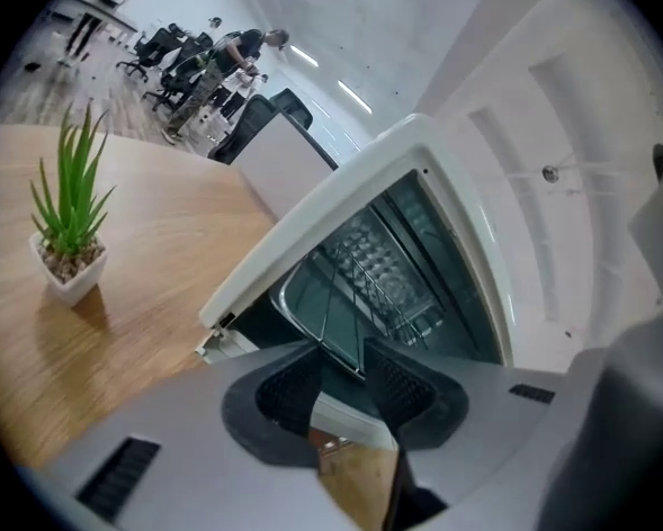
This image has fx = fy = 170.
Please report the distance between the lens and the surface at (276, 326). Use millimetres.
184 mm
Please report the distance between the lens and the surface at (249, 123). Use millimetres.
907 mm
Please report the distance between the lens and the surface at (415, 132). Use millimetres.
75 mm
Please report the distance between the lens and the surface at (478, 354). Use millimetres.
208 mm
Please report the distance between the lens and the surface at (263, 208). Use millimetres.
481 mm
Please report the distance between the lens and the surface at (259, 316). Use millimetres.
176 mm
